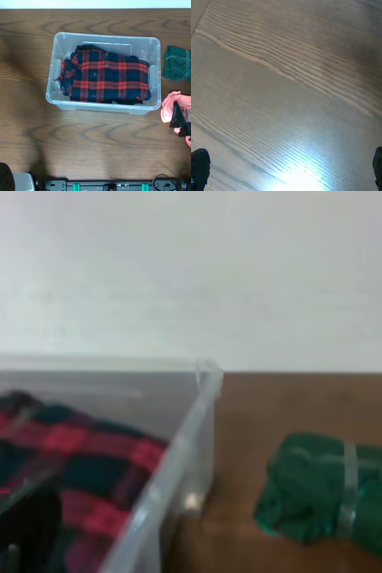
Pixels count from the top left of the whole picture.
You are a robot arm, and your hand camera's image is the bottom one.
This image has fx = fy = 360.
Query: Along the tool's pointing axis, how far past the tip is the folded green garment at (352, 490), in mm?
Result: 181 mm more.
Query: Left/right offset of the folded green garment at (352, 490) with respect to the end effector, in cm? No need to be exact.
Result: 10 cm right or so.
